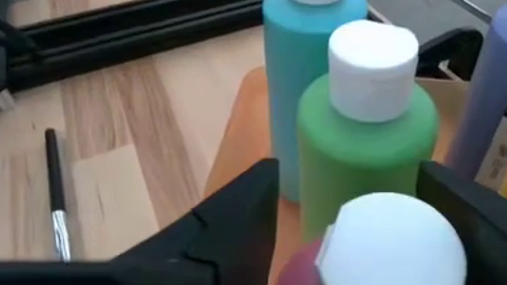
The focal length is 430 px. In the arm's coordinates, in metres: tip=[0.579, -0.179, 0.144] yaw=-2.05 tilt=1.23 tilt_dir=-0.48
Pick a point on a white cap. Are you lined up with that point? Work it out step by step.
White cap: at (388, 252)
Where the gripper would land if lowered straight down: below the image
Offset right in the image ≈ 0.004 m
Offset up in the image ≈ -0.028 m, ignoring height (the point only appears above the landing spot because of the viewpoint)
Image right, in the arm's axes = (cos(yaw), sin(yaw)) = (cos(-2.05), sin(-2.05)) = (-0.461, -0.887)
Image up, in the arm's axes = (-sin(yaw), cos(yaw)) = (0.887, -0.461)
Move = offset right × image right + offset up × image up = 0.004 × (-0.461, -0.887) + (-0.028) × (0.887, -0.461) = (-0.027, 0.009) m
Goal = tip + move = (0.579, -0.179) + (-0.027, 0.009) = (0.552, -0.170) m
Length of the move = √((-0.027)² + 0.009²) = 0.028 m
Lined up (within 0.02 m)? 0.028 ≥ 0.02, so no
